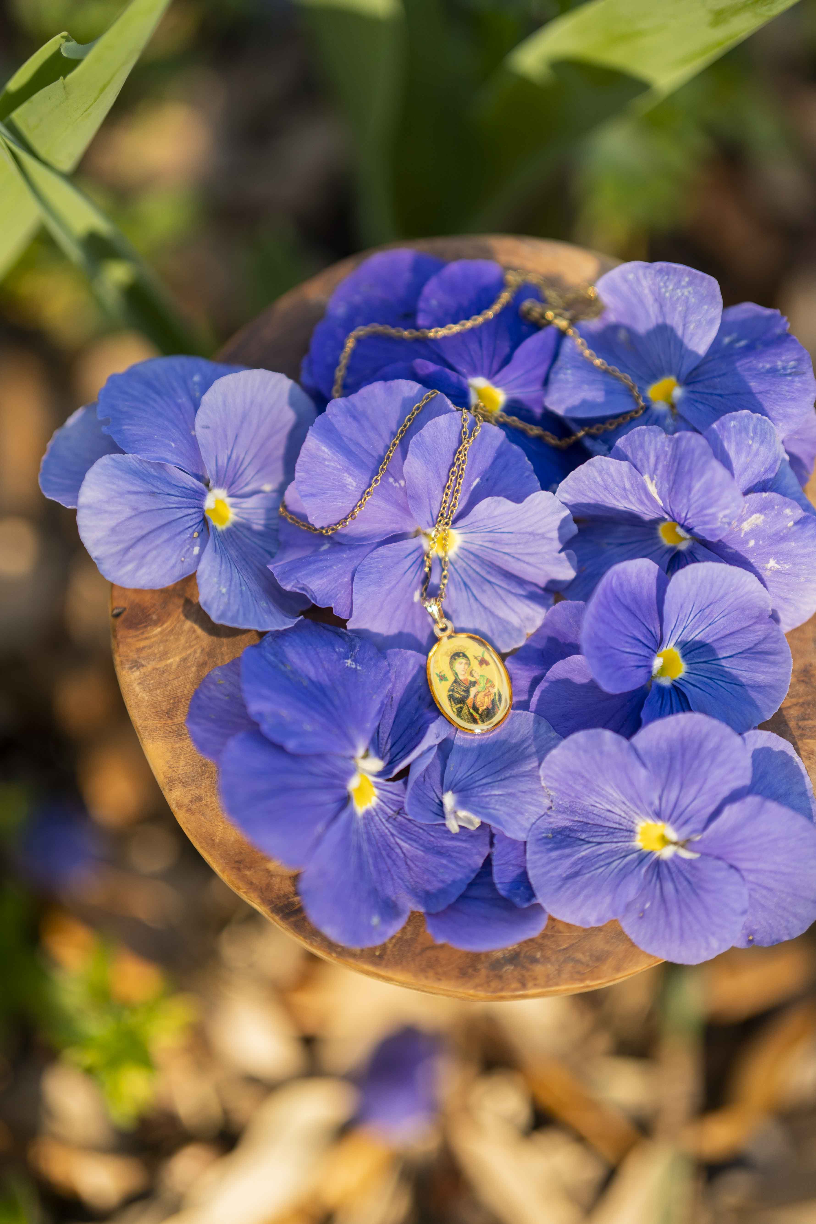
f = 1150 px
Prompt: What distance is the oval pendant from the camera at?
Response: ~19.2 cm

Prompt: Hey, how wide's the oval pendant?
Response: ~1.3 cm

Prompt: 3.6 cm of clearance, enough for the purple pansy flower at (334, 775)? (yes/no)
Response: no

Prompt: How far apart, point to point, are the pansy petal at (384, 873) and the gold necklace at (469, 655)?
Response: ~3.9 cm

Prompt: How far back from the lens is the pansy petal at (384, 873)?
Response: ~18.8 cm

